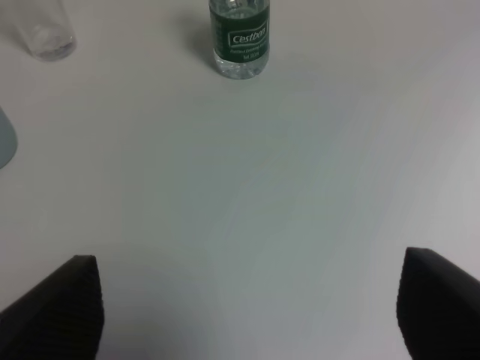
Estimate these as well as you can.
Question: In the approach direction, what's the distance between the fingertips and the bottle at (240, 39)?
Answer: about 0.366 m

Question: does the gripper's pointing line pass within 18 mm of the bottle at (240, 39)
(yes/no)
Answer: no

